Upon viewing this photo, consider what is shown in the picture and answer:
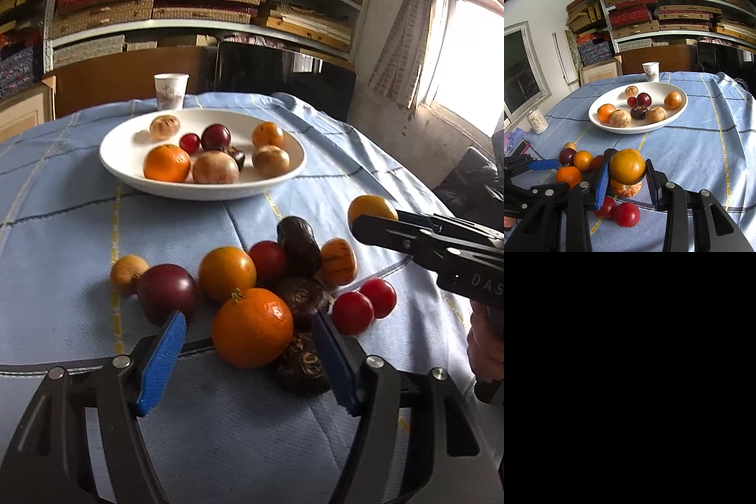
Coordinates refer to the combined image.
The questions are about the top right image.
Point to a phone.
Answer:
(523, 147)

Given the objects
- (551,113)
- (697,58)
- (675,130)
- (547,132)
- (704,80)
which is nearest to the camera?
(675,130)

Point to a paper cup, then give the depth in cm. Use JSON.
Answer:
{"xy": [651, 71], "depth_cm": 46.1}

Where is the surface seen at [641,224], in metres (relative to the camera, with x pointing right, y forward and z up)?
(0.016, 0.110, -0.121)

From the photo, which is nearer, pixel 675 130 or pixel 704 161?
pixel 704 161

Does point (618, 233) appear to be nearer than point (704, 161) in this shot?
Yes

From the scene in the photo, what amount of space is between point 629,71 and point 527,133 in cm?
124.3

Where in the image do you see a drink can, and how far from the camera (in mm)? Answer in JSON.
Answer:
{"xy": [536, 121], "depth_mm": 332}

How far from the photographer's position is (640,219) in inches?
4.58

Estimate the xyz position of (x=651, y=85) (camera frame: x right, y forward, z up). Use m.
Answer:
(0.072, 0.387, 0.137)

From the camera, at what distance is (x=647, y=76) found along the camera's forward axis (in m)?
0.49

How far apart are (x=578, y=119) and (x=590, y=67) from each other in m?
1.39

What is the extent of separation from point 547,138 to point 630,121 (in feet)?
0.90

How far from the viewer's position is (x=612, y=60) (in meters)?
1.29

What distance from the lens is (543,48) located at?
94.6 cm

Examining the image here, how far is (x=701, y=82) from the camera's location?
0.41 m

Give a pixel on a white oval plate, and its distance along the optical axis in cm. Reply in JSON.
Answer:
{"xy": [683, 104], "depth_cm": 25.0}

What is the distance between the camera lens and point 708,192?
6.2cm

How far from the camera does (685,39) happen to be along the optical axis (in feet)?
3.06

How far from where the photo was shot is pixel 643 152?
206 millimetres

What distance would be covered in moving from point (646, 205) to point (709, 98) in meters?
0.34
